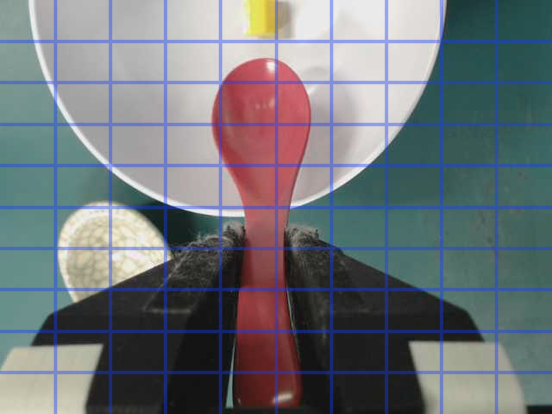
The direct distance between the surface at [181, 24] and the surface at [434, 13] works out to 11.0 centimeters.
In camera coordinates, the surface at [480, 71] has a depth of 23.9 centimeters.
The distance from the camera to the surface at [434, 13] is 18.8 centimeters.
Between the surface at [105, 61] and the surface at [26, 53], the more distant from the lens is the surface at [26, 53].
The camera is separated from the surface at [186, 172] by 22.9 centimeters.
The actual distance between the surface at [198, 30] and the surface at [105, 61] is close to 4.4 centimeters.
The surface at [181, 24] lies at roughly 24.4 centimeters from the camera.
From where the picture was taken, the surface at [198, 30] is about 24.6 centimeters away.
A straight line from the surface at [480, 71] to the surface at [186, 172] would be 13.2 centimeters long.
